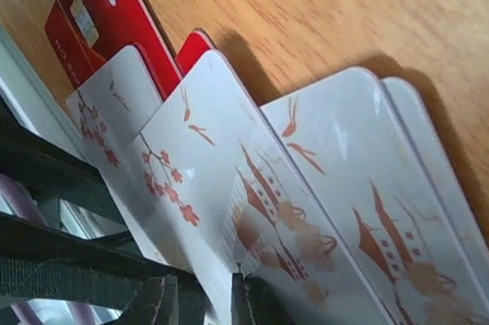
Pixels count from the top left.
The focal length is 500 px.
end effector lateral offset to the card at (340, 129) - Right by 0.7 in
